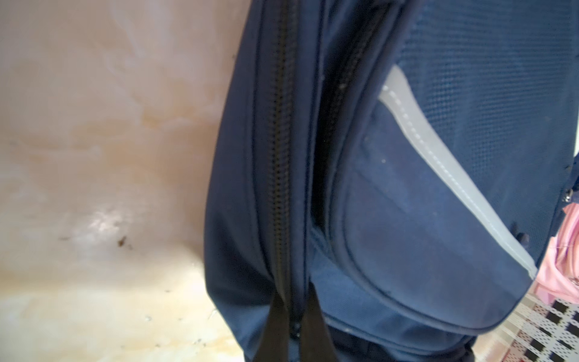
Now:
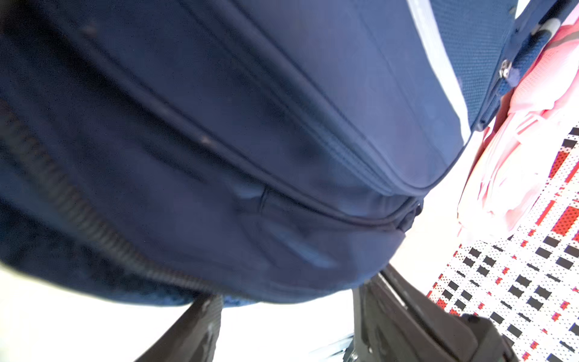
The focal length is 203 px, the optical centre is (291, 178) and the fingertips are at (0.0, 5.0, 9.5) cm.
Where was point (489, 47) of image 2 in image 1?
[548, 193]
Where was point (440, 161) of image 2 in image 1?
[509, 299]
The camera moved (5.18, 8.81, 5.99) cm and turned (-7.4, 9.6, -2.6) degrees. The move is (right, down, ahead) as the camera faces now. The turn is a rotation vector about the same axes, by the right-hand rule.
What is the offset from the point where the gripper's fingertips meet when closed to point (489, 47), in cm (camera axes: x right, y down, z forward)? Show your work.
In image 1: (548, 193)
Lens distortion: small
With the camera's turn undone = (548, 193) rotated by (7.4, -9.6, 2.6) degrees = (473, 175)
Disparity in y = 175 − 47 = 128 px
Pixels from centre = 175 − 178 = -3 px
Depth = (focal length × move down − pixels from centre × move ahead) / disparity = (203 × 8.81 − (-3) × 5.99) / 128 = (1788.43 − (-17.97)) / 128 = 1806.4 / 128 = 14.1 cm
Right of the camera ≈ 13.8 cm
Down from the camera ≈ -8.6 cm
From the fingertips = (right, down, depth) − fingertips = (13.8, -8.6, 14.1) − (0.0, 5.0, 9.5) = (13.8, -13.6, 4.6) cm
Would closing now pinch that exact spot? no
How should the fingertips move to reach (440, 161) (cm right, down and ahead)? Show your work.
In image 1: (509, 299)
Lens distortion: small, but non-square pixels can throw off triangulation
Estimated depth ≈ 14.0 cm
Right of the camera = (x − centre x) × depth / focal length = (440 − 291) × 14.0 / 203 = 10.3 cm
Down from the camera = (y − centre y) × depth / focal length = (161 − 178) × 14.0 / 203 = -1.2 cm
From the fingertips = (right, down, depth) − fingertips = (10.3, -1.2, 14.0) − (0.0, 5.0, 9.5) = (10.3, -6.2, 4.5) cm
Would closing now pinch that exact spot? no
